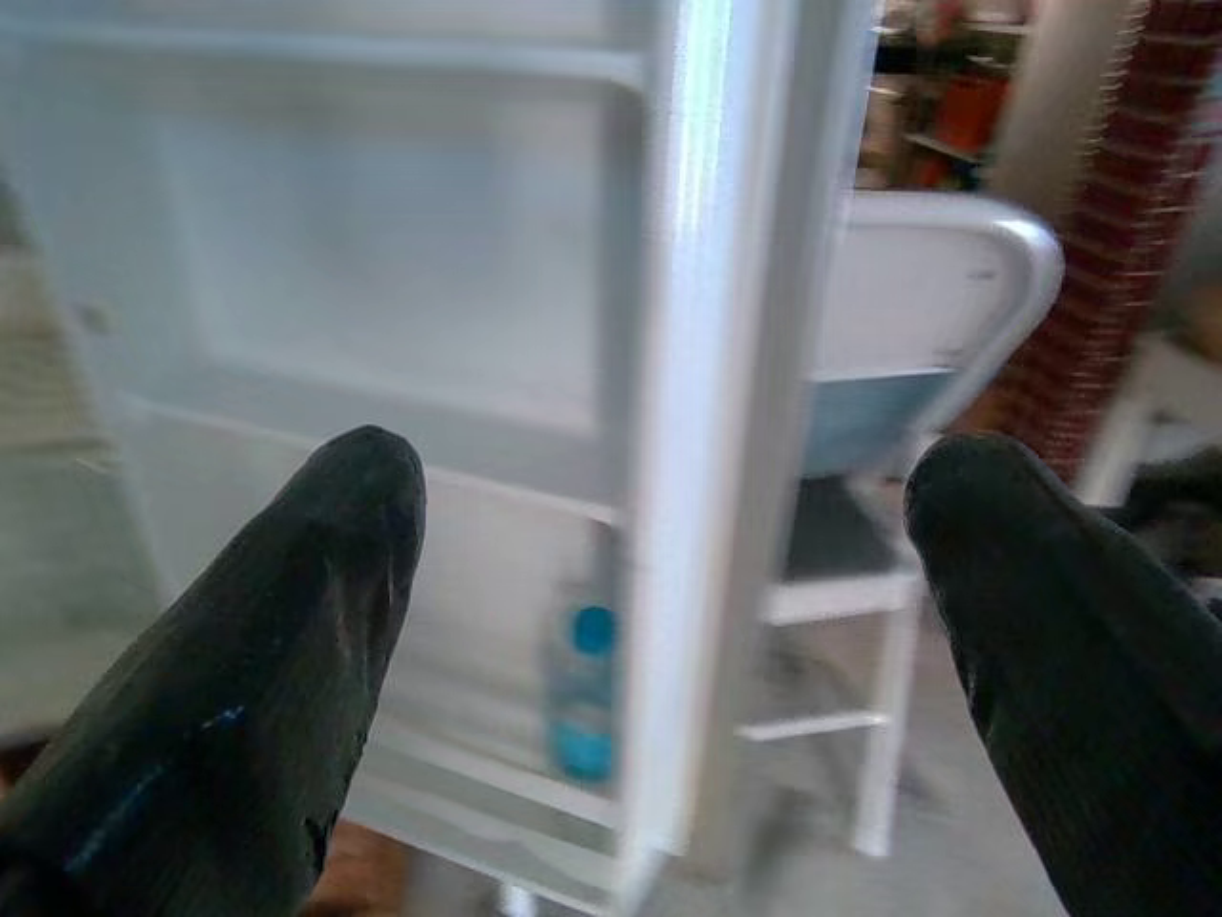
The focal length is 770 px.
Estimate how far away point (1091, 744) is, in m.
0.069
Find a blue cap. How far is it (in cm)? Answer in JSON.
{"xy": [592, 621], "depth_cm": 46.4}
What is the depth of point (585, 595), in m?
0.491
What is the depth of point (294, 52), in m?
0.328
